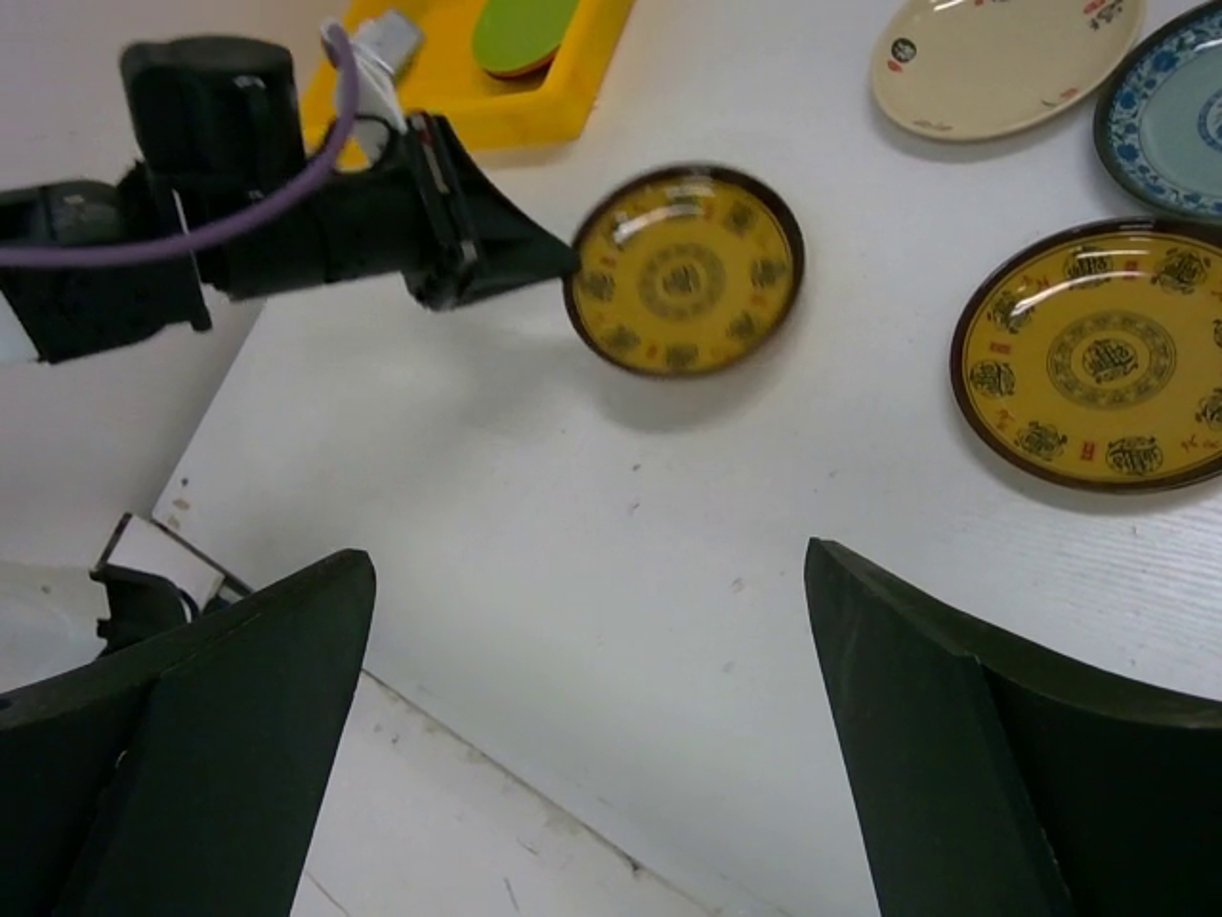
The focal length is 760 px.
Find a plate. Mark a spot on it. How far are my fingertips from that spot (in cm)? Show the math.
Where the fingertips would meet: at (588, 562), depth ≈ 14.9 cm
Plate: at (969, 67), depth ≈ 47.6 cm
Forward = object depth - fingertip depth = 47.6 - 14.9 = 32.7 cm
Right of the fingertips ≈ 23.1 cm
Down from the fingertips ≈ -27.2 cm
Total distance = √(forward² + right² + down²) = √(32.7² + 23.1² + (-27.2)²) = 48.4 cm
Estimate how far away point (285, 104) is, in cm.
33.8
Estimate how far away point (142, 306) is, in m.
0.35
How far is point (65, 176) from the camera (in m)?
0.67
